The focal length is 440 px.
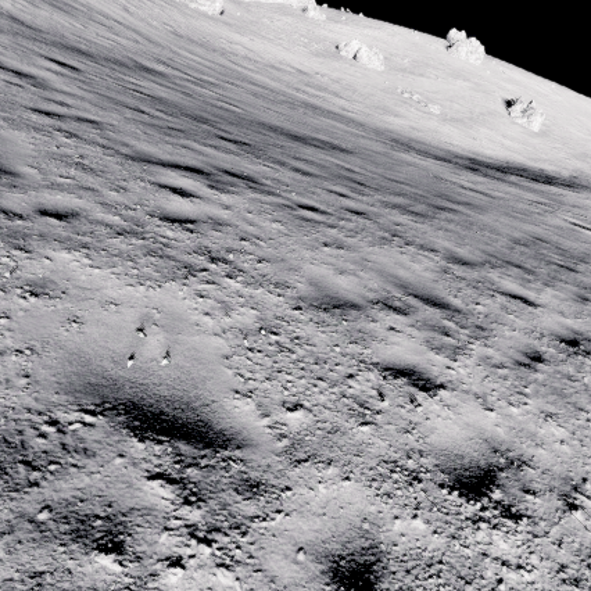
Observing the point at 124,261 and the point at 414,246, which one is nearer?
the point at 124,261

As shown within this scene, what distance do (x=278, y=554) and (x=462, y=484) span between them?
63.2 inches

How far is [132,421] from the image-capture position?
2.87 m

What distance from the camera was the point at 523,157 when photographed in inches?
1906

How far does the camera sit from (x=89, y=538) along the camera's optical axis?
228cm

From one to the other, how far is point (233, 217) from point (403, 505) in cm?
421

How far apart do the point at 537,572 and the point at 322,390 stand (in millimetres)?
1792

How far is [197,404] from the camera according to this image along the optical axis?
3162mm

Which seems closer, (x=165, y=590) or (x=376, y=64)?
(x=165, y=590)

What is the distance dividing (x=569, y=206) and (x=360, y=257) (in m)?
21.4

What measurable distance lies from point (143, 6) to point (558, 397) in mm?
48624

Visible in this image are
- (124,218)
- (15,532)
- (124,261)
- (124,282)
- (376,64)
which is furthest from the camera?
(376,64)

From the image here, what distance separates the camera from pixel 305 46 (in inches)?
2202

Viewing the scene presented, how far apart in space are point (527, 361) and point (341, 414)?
3136 millimetres

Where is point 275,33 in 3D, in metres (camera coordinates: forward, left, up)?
(55.97, 2.72, 35.55)

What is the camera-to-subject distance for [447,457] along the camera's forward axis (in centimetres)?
365

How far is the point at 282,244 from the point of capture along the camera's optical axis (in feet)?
19.3

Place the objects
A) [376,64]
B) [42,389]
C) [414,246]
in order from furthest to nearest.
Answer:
1. [376,64]
2. [414,246]
3. [42,389]

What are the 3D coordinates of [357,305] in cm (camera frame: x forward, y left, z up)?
(515, -71, -8)

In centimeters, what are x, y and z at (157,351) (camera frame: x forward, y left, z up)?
(342, 103, -39)

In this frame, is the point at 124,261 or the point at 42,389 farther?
the point at 124,261

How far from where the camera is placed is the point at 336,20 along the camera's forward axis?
72476 mm

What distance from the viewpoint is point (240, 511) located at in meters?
2.67
